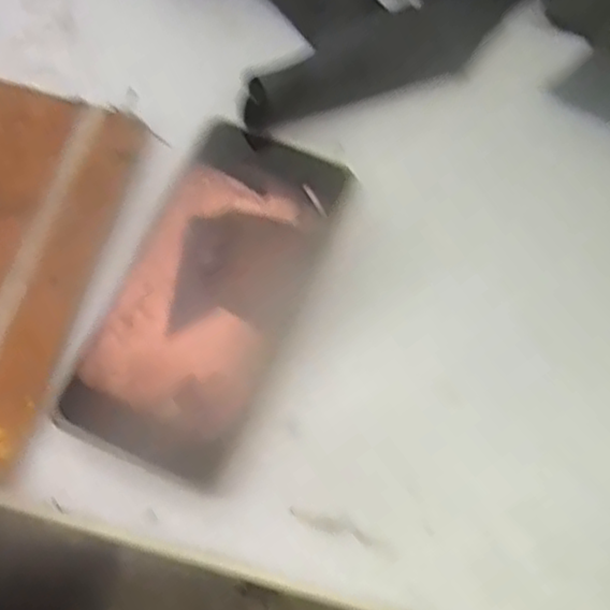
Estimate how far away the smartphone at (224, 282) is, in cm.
32.6
